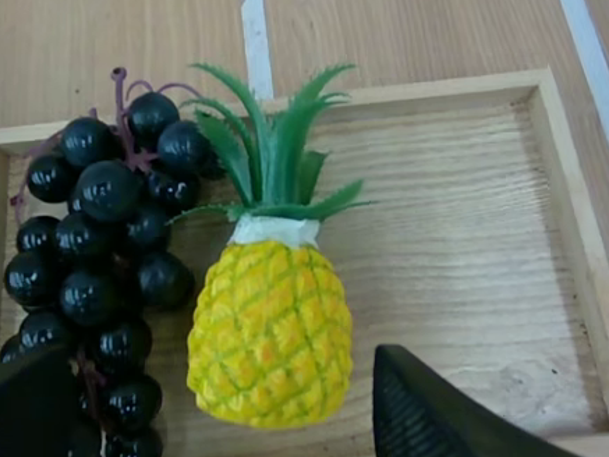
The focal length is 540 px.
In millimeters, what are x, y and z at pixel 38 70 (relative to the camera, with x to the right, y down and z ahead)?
(-140, -83, 277)

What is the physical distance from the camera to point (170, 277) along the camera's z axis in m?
0.195

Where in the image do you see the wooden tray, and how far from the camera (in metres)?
(489, 244), 0.235 metres

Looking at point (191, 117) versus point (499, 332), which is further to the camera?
point (191, 117)

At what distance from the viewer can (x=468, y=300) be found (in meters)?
0.228

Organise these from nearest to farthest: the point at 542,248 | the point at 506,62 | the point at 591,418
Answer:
the point at 591,418 → the point at 542,248 → the point at 506,62

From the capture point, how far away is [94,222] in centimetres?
19.1

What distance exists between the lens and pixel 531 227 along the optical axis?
236mm

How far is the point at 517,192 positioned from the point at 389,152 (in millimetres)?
59

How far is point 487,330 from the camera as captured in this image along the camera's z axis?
0.224 metres

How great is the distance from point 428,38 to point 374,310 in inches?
5.61

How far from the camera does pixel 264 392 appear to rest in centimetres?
16.5

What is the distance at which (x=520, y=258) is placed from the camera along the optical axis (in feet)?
0.763

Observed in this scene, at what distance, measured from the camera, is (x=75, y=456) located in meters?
0.174

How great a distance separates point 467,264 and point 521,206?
3.6 cm

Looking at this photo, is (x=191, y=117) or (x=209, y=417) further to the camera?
(x=191, y=117)

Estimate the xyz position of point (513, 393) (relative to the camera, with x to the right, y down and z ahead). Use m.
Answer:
(0.083, 0.066, 0.217)
